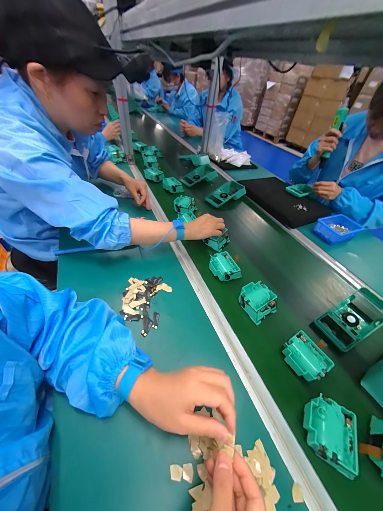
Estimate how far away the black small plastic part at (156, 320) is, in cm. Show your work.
Edge pixels: (156, 312), (155, 329)
Physical size ≈ 3.7 cm
Size in the image = √((156 − 155)² + (329 − 312)²) = 17 px
Focal length ≈ 190 px
Depth = focal length × physical size / size in the image = 190 × 3.7 / 17 = 41.4 cm
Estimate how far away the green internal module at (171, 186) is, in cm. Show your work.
Edge pixels: (162, 186), (182, 186)
Physical size ≈ 8.8 cm
Size in the image = 182 − 162 = 20 px
Depth = focal length × physical size / size in the image = 190 × 8.8 / 20 = 83.6 cm
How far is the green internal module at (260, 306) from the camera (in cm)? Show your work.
Edge pixels: (248, 283), (273, 314)
Physical size ≈ 9.4 cm
Size in the image = √((273 − 248)² + (314 − 283)²) = 40 px
Depth = focal length × physical size / size in the image = 190 × 9.4 / 40 = 44.6 cm
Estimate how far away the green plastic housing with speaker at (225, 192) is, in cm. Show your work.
Edge pixels: (207, 203), (242, 185)
Physical size ≈ 17.0 cm
Size in the image = √((242 − 207)² + (203 − 185)²) = 39 px
Depth = focal length × physical size / size in the image = 190 × 17.0 / 39 = 82.8 cm
